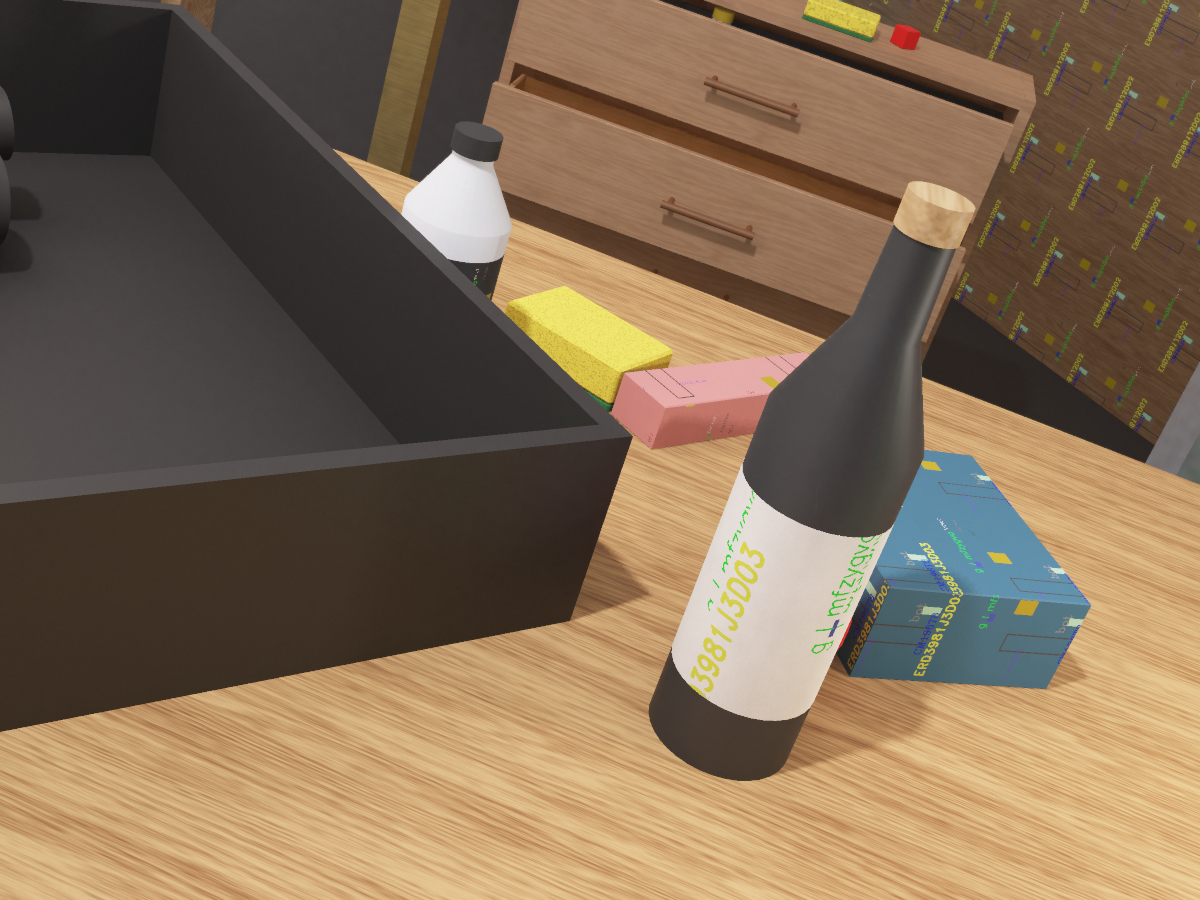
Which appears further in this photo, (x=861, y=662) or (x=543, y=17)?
(x=543, y=17)

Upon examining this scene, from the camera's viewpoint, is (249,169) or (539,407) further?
(249,169)

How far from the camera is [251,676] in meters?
0.729

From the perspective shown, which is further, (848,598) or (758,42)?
(758,42)

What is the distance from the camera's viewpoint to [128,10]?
1.133m

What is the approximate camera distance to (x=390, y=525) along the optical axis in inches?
28.54

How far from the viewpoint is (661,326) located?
121.3cm

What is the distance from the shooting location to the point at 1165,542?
113.9 centimetres

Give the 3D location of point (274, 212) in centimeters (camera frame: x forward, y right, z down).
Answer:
(105.0, -22.0, -16.0)

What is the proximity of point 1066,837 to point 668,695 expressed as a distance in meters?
0.225

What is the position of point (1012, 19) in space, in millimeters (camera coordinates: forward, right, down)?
(3690, 979, -1021)

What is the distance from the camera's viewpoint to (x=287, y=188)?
1.033 meters

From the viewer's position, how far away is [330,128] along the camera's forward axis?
3669mm

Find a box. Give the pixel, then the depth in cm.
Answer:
(962, 590), 86.3 cm

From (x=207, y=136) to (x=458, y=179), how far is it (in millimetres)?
278

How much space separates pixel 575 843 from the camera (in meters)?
0.701

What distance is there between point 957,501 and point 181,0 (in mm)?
3285

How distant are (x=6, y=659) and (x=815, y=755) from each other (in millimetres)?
399
